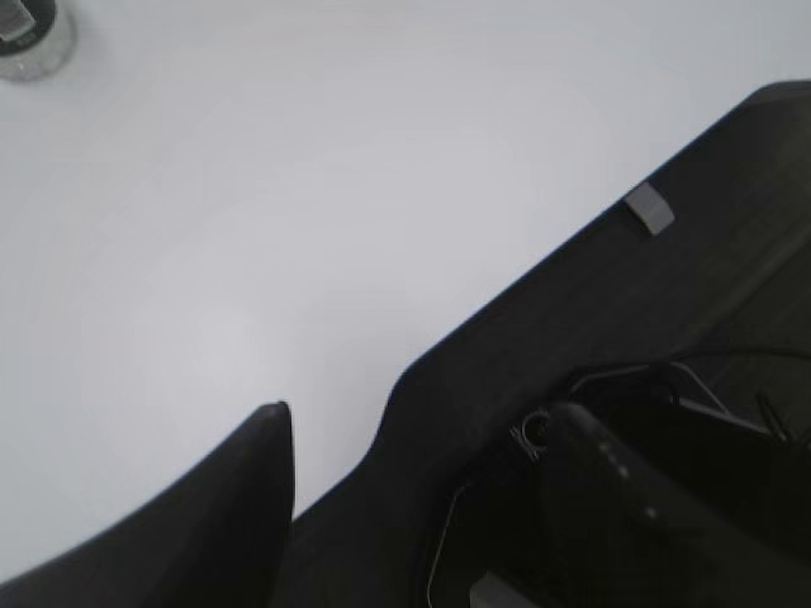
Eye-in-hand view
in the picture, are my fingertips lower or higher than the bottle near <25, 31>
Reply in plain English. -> In the picture, the fingertips appear lower than the bottle near <25, 31>.
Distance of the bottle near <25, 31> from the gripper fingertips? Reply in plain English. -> Approximately 34.9 centimetres.
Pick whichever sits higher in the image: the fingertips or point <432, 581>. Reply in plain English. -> In the image, the fingertips appear higher than point <432, 581>.
